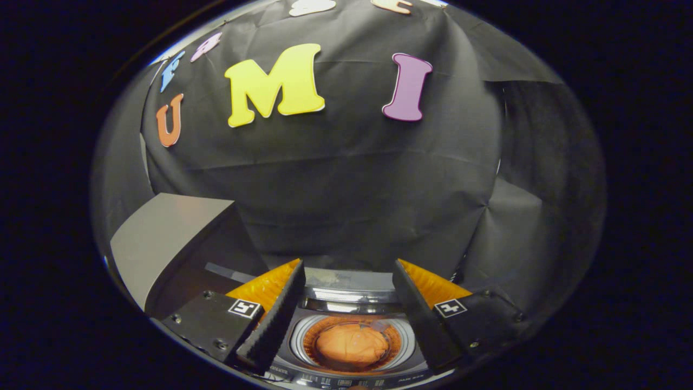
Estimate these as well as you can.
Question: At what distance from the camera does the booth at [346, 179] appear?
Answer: Around 629 millimetres.

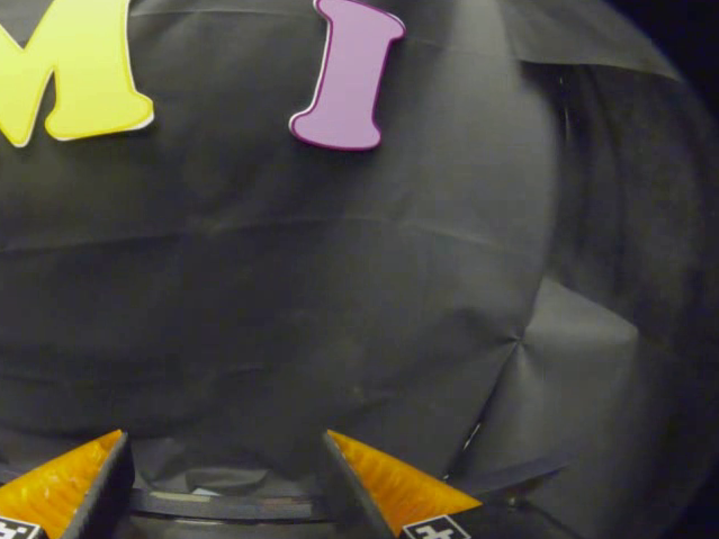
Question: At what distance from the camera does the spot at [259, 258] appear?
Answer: Around 538 millimetres.

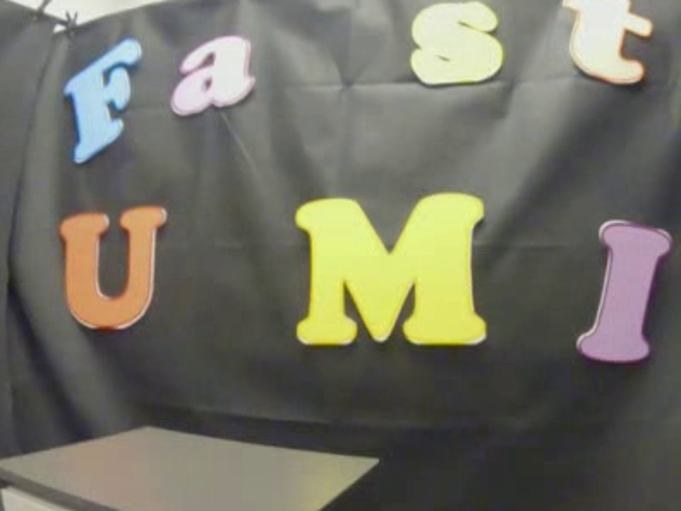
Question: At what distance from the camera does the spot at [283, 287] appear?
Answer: Around 1085 millimetres.

